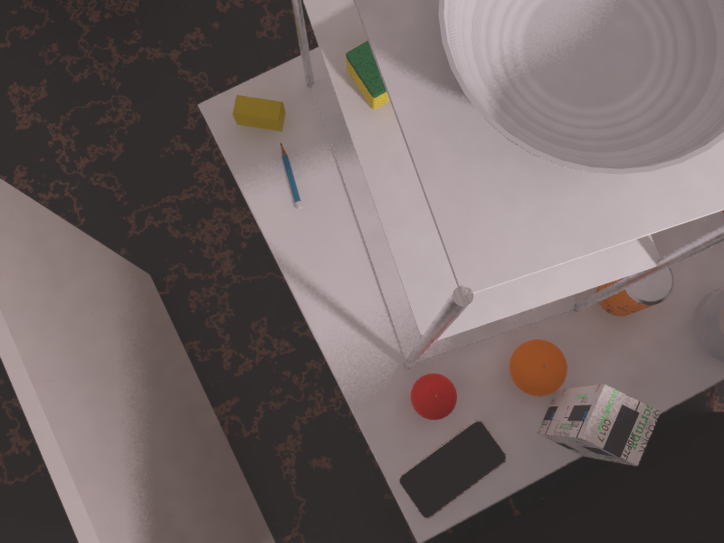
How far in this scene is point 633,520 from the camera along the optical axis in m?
1.265

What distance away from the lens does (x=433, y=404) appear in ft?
3.299

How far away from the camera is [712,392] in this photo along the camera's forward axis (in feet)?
5.841

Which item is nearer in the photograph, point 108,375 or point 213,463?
point 108,375

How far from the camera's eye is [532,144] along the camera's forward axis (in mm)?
437

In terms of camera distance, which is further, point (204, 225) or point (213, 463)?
point (204, 225)

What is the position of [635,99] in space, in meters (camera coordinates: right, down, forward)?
(0.168, -0.106, 0.465)

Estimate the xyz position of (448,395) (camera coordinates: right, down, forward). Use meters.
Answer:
(0.115, 0.164, 1.010)

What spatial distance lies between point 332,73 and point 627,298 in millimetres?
478

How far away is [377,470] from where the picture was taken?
69.01 inches

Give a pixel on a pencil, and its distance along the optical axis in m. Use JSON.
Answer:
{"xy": [290, 178], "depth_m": 1.115}

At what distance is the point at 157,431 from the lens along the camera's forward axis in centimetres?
124.1

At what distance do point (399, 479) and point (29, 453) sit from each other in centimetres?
111.0

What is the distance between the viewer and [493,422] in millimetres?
1056

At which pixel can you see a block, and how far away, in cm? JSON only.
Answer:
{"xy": [259, 113], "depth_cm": 109.9}

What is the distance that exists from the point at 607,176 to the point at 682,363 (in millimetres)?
705

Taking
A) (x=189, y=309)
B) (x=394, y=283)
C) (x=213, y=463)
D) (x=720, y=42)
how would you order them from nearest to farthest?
(x=720, y=42), (x=394, y=283), (x=213, y=463), (x=189, y=309)

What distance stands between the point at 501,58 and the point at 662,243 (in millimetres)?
728

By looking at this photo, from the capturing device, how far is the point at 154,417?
125.9cm
